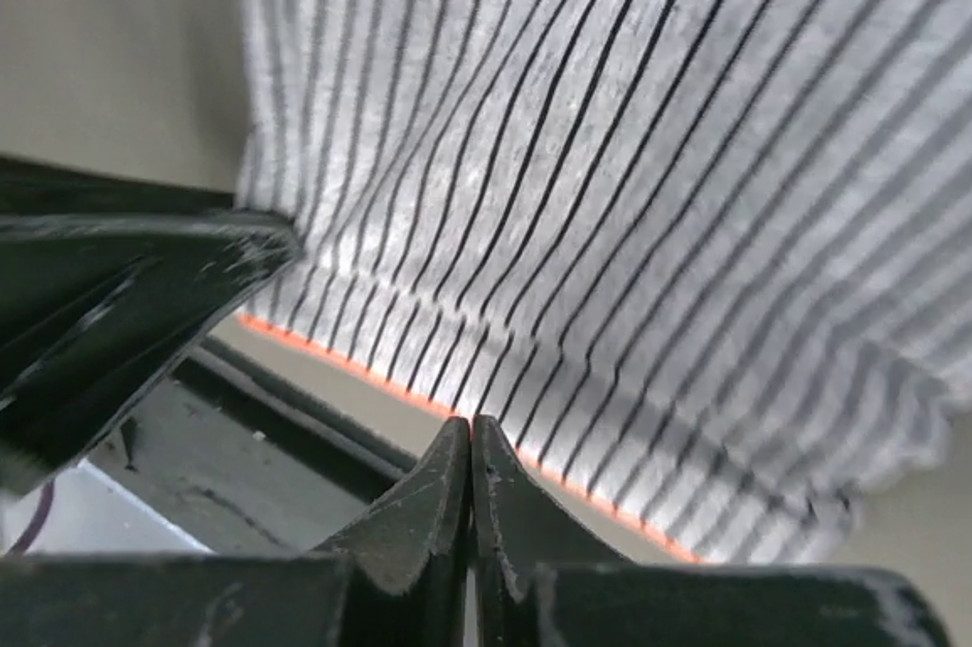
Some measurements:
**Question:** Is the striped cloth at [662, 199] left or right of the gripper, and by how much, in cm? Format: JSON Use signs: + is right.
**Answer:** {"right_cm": 3.7}

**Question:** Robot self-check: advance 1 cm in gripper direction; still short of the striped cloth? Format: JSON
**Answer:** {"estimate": true}

